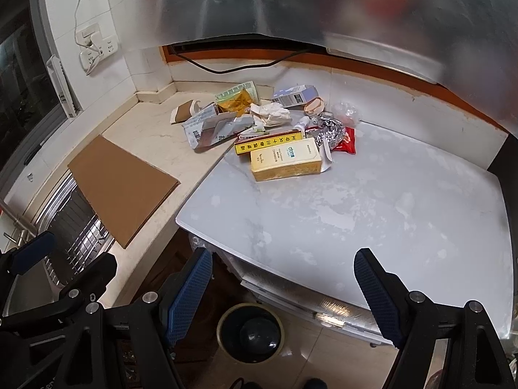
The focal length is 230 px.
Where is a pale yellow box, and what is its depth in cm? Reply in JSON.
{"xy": [298, 157], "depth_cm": 41.3}
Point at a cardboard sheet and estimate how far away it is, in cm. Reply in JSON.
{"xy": [122, 187], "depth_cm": 45.4}
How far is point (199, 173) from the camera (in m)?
0.457
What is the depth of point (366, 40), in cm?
35.0
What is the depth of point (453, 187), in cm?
38.5
